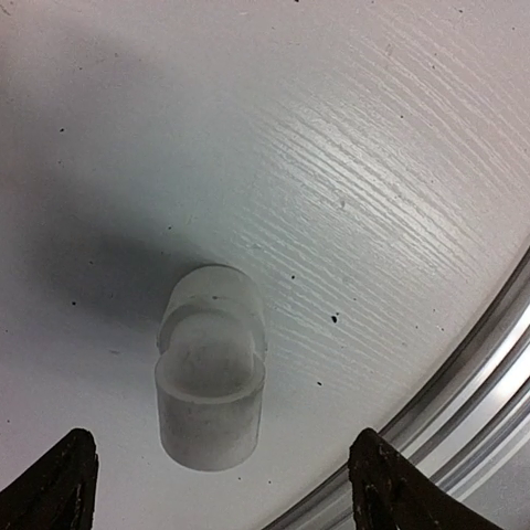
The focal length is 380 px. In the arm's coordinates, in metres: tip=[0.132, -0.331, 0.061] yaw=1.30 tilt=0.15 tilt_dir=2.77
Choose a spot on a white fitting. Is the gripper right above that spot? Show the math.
White fitting: at (210, 369)
Spot straight below the gripper: (227, 432)
Gap right in the picture ≈ -0.005 m
Gap up in the picture ≈ 0.017 m
Picture right, in the arm's axes = (cos(yaw), sin(yaw)) = (cos(1.30), sin(1.30)) = (0.267, 0.964)
Picture up, in the arm's axes = (-sin(yaw), cos(yaw)) = (-0.964, 0.267)
Move = gap right × picture right + gap up × picture up = -0.005 × (0.267, 0.964) + 0.017 × (-0.964, 0.267) = (-0.018, 0.000) m
Target = tip + move = (0.132, -0.331) + (-0.018, 0.000) = (0.114, -0.331) m
Distance to move = √((-0.018)² + 0.000²) = 0.018 m
Lined up (within 0.02 m)? 0.018 < 0.02, so yes
